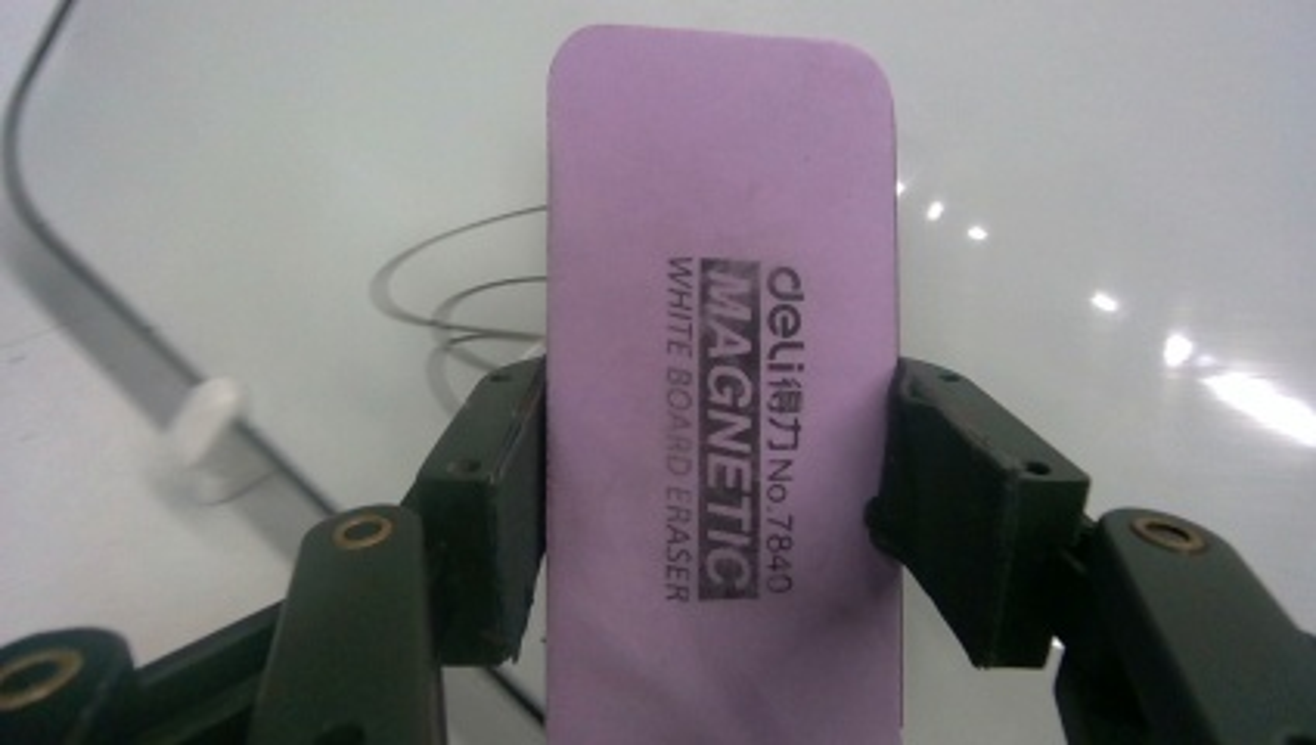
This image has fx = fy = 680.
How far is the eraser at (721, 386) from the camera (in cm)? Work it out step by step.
Actual span: about 4.5 cm
Edges: (550, 386), (886, 386)
Apparent span = 886 - 550 = 336 px
Depth = focal length * actual span / apparent span = 680 * 4.5 / 336 = 9.1 cm
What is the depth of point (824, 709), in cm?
8.8
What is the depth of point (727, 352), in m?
0.088
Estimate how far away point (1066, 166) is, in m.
0.147
